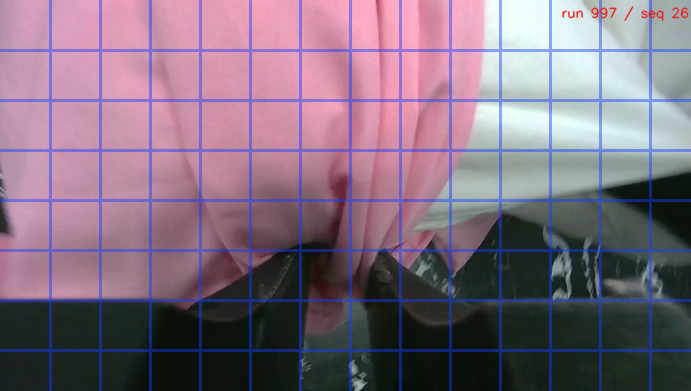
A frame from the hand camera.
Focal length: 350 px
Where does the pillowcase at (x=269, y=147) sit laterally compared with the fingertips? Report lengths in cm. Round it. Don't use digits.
Left by two centimetres.
